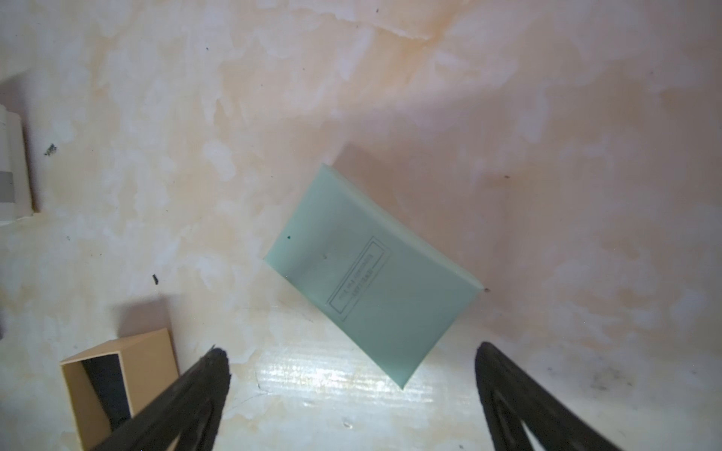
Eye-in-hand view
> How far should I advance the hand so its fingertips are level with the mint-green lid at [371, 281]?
0.033 meters
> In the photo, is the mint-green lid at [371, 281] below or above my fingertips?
above
